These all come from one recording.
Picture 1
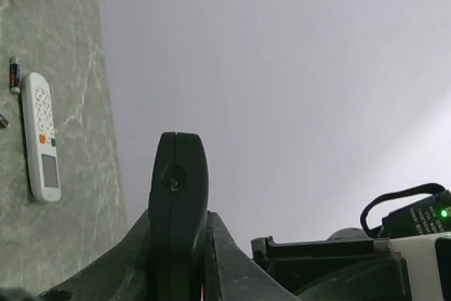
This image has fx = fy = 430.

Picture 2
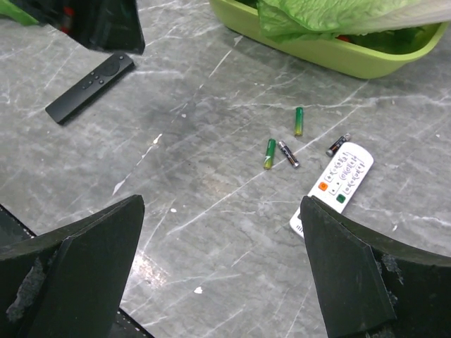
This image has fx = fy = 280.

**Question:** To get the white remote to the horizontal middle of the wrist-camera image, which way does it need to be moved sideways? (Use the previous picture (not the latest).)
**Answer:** right

